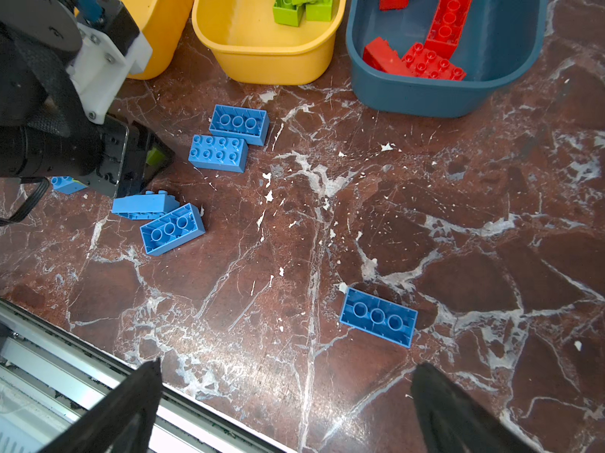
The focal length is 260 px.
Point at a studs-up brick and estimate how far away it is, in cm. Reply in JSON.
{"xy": [215, 153], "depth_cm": 29.2}
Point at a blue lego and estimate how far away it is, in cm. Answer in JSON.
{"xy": [369, 313], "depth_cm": 24.5}
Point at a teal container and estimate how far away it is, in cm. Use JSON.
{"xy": [500, 44], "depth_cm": 26.5}
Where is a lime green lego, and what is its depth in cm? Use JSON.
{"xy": [293, 14], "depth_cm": 31.2}
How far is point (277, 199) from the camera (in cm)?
29.6
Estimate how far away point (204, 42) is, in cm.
27.1
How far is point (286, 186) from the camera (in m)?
0.30
